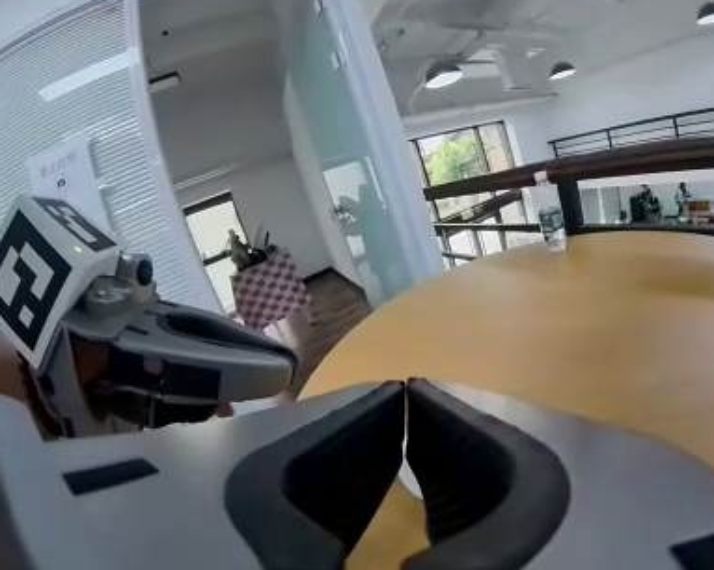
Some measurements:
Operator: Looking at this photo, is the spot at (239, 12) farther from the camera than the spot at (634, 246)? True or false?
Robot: true
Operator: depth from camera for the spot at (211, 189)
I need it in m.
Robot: 3.7 m
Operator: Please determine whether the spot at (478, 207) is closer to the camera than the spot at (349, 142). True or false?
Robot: false
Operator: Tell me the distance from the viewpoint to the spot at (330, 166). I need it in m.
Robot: 1.9 m
